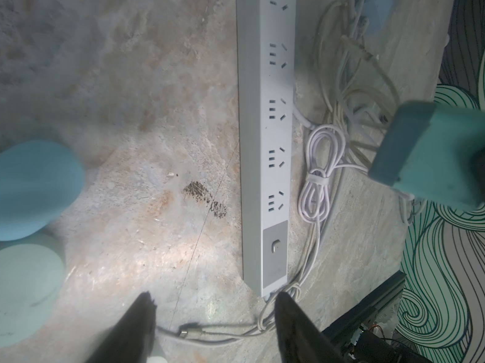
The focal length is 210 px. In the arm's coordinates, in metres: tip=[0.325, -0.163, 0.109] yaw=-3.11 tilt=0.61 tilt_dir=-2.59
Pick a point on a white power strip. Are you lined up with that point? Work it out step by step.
White power strip: pixel (264, 13)
Going straight down, the gripper lands at: (152, 226)
Error right in the image ~ 0.090 m
Error up in the image ~ 0.163 m
Image right, in the arm's axes = (cos(yaw), sin(yaw)) = (cos(-3.11), sin(-3.11)) = (-1.000, -0.032)
Image up, in the arm's axes = (-sin(yaw), cos(yaw)) = (0.032, -1.000)
Move = error right * image right + error up * image up = 0.090 * (-1.000, -0.032) + 0.163 * (0.032, -1.000) = (-0.085, -0.166) m
New position = tip + move = (0.325, -0.163) + (-0.085, -0.166) = (0.240, -0.329) m
Distance to move = sqrt((-0.085)**2 + (-0.166)**2) = 0.186 m
Lined up (within 0.02 m)? 0.186 >= 0.02, so no
